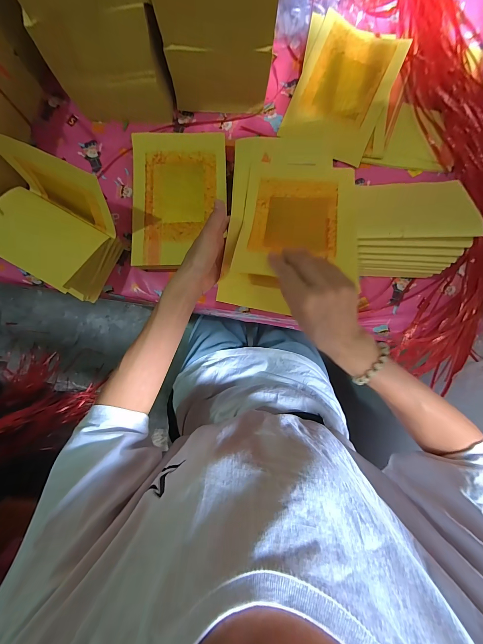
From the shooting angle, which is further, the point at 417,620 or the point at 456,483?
the point at 456,483

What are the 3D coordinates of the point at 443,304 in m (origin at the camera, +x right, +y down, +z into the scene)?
(0.347, -0.031, 0.444)

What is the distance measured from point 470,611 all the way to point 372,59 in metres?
0.736

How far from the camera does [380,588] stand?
0.572 feet

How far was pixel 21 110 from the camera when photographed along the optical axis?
1.448 feet

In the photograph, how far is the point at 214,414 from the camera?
477mm

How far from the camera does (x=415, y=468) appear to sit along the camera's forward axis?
306 millimetres

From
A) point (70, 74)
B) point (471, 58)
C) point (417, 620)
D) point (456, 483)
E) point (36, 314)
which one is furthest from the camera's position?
point (36, 314)

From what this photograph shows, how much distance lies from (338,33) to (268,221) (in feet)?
1.308

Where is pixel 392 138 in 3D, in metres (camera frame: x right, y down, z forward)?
(0.276, -0.335, 0.470)

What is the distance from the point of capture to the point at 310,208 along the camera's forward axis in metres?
0.391

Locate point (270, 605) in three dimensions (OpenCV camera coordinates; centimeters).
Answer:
(1.7, 16.3, 14.8)

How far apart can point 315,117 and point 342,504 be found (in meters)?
0.589

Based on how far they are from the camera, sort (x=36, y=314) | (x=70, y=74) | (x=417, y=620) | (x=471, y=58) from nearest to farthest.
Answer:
(x=417, y=620), (x=70, y=74), (x=471, y=58), (x=36, y=314)

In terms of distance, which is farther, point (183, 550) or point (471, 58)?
point (471, 58)

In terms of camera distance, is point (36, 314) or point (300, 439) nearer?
point (300, 439)

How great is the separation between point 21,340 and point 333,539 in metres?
1.482

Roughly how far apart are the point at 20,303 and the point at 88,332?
33.6cm

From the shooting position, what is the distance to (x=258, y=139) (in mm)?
435

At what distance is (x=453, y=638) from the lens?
6.08 inches

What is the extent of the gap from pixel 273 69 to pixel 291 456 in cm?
65.1

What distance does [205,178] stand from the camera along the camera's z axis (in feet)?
1.450

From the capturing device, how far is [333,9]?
1.493 feet
